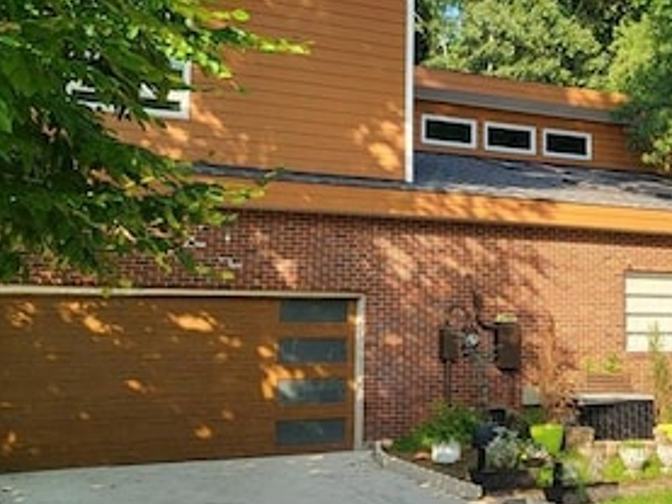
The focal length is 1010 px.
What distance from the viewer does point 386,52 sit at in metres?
14.2

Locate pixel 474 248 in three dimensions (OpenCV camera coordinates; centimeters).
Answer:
(192, -5, 1388)

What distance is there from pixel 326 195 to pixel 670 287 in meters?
5.96

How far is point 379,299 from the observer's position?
43.5 ft

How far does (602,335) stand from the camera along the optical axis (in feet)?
47.6

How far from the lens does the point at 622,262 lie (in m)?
14.8

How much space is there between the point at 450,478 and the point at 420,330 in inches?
128

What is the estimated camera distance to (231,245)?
12473 millimetres

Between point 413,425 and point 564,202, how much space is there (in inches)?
152

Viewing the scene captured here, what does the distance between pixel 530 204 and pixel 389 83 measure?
2.63m

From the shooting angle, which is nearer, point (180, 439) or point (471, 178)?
point (180, 439)

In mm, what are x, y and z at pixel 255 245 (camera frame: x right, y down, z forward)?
(-934, -91, 12627)

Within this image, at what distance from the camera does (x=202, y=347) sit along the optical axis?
495 inches

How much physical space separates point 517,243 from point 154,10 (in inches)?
389

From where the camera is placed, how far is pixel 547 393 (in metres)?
13.9

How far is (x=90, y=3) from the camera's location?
4794 millimetres

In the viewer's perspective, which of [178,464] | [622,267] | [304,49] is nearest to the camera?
[304,49]

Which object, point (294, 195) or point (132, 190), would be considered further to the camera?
point (294, 195)

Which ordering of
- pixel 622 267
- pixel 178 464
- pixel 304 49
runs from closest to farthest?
pixel 304 49 → pixel 178 464 → pixel 622 267

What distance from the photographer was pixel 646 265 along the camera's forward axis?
1501 centimetres

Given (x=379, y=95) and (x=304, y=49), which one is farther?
(x=379, y=95)

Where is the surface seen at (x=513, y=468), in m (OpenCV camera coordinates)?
(1.84, 2.24, 10.47)

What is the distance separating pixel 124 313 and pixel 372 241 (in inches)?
125
